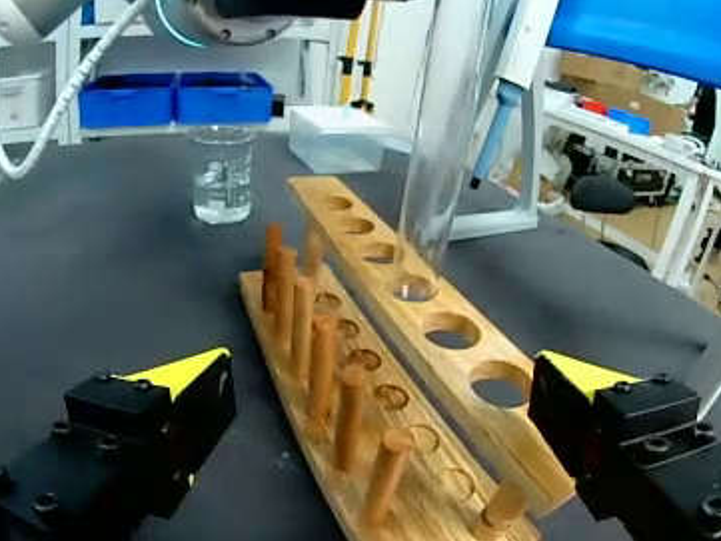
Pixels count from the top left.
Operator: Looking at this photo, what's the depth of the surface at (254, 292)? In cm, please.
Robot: approx. 28.1cm
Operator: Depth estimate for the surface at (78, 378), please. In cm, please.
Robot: approx. 20.4cm
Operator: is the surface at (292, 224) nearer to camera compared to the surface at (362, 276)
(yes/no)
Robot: no
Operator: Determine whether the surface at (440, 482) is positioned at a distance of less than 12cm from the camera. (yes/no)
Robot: no
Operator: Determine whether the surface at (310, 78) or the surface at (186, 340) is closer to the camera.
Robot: the surface at (186, 340)
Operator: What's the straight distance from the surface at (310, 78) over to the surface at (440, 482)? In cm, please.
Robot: approx. 225.0cm
